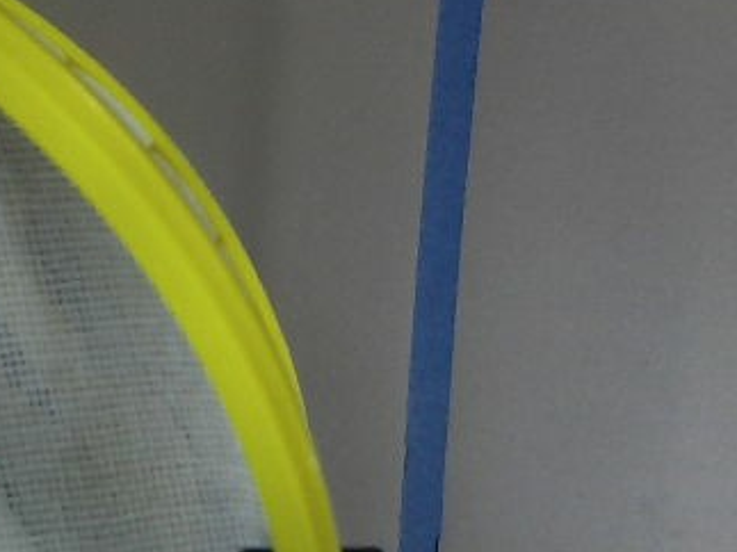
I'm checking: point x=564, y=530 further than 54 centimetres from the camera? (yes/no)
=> no
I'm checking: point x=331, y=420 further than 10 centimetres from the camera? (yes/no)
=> yes
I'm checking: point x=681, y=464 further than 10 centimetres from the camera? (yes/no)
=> yes
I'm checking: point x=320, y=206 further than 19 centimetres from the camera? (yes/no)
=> yes
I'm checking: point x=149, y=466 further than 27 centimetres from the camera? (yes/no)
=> no
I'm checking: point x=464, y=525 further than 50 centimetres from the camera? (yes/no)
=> no
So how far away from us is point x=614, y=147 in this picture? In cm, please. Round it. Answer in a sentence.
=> The distance from the camera to point x=614, y=147 comes out to 25 centimetres.
